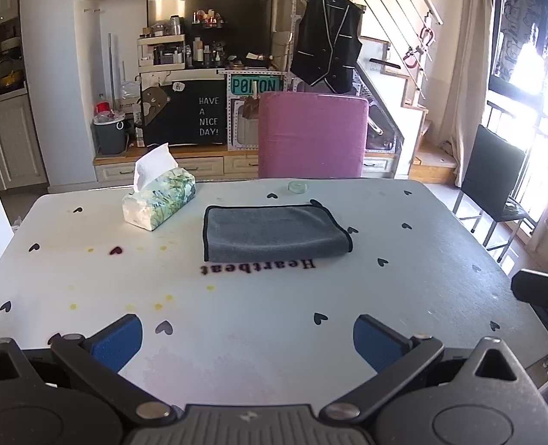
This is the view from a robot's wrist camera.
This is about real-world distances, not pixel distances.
A straight line from the spot at pixel 233,205 to the spot at pixel 372,128 would be 2.0 m long.
The spot at pixel 106,46 is at a depth of 2.0 m.
Going straight from the spot at pixel 102,85 to the spot at pixel 43,149 covers 0.7 m.
Depth comparison of the spot at pixel 340,356 and the spot at pixel 210,266: the farther is the spot at pixel 210,266.
The picture puts the spot at pixel 102,85 at a depth of 2.1 m.
The depth of the spot at pixel 233,205 is 0.8 m.
Measured from the camera, the spot at pixel 43,149 is 1.9 m away.
From the viewpoint of this photo, the spot at pixel 372,128 is 2.4 m away.
